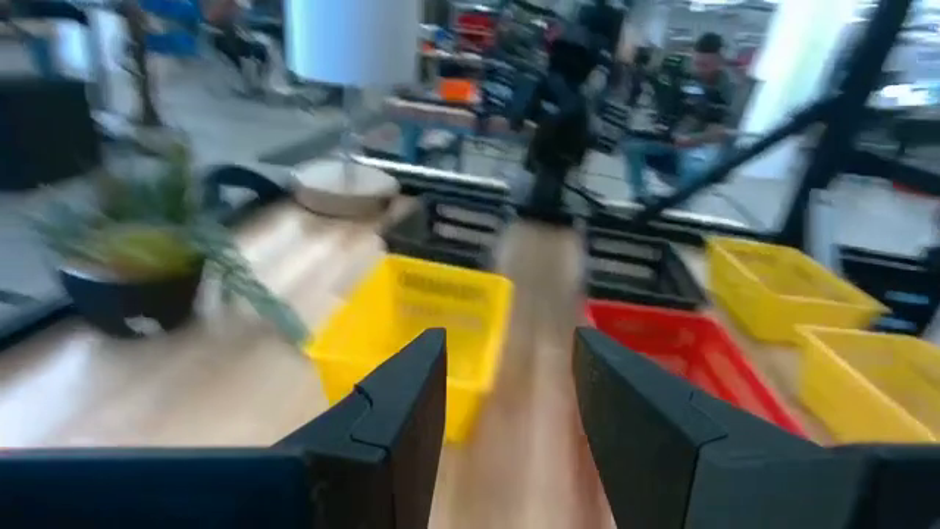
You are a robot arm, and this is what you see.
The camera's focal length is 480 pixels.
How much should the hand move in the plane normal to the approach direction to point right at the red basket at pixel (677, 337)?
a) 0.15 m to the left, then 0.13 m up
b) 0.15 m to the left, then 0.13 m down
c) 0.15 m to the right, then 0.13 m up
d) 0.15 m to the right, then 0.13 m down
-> d)
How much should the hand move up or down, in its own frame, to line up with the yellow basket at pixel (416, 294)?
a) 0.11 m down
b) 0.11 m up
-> a)
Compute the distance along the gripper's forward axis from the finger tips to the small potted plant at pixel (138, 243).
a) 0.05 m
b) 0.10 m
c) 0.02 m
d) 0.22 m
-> d)
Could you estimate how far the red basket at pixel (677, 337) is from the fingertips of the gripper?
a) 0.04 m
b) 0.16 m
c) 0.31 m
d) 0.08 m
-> c)
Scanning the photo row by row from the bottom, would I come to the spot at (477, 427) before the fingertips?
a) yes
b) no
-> a)
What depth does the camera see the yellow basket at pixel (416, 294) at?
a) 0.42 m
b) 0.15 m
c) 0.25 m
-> a)
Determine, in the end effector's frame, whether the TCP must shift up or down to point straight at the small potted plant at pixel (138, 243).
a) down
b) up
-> a)
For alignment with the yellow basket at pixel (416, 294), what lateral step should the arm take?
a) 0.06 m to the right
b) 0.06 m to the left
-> b)
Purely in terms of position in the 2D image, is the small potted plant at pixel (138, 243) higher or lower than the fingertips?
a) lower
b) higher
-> b)
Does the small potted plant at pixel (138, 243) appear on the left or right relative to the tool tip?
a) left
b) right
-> a)
